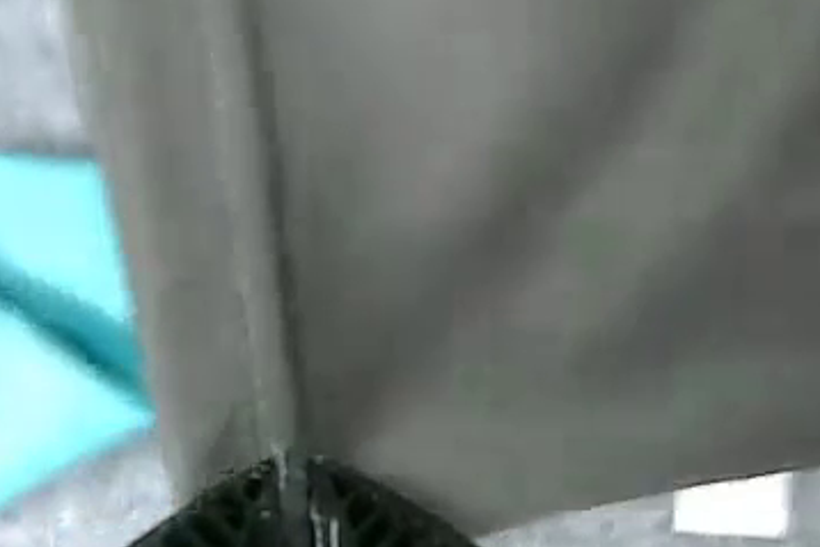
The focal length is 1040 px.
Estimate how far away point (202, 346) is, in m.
0.132
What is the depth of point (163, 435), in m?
0.134
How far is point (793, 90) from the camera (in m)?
0.125
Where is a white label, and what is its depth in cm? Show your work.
Location: (734, 509)
Opposite edges: (674, 506), (789, 506)
Span in pixels = 789 − 674 = 115 px
Actual span ≈ 1.5 cm
Depth = focal length × actual span / span in pixels = 1040 × 1.5 / 115 = 13.6 cm
